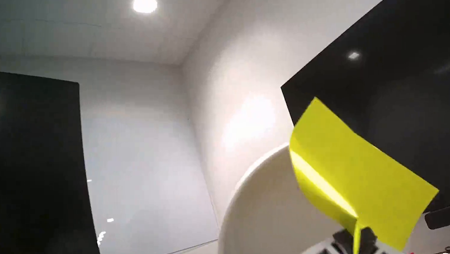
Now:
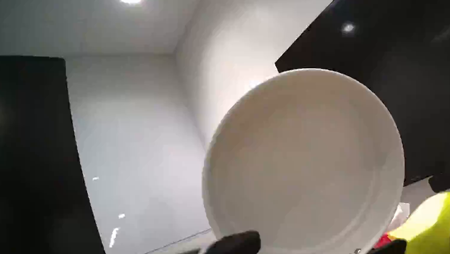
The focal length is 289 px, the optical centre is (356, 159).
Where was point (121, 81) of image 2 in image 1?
[125, 88]
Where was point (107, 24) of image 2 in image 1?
[117, 31]
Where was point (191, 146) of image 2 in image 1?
[190, 157]
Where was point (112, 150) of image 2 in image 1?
[109, 156]
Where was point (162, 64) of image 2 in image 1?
[168, 75]
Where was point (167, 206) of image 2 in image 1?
[158, 218]
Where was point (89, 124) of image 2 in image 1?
[89, 127]
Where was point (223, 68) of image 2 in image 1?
[229, 86]
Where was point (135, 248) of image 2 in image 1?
out of view
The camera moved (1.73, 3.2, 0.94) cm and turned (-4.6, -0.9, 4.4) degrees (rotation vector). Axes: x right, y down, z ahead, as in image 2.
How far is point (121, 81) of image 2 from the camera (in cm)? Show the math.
Match in image 1: (125, 88)
Lens distortion: too large to triangulate
Depth by eye ≈ 231.2 cm
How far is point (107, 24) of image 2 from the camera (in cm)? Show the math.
Match in image 1: (117, 31)
Lens distortion: too large to triangulate
Depth by eye ≈ 199.3 cm
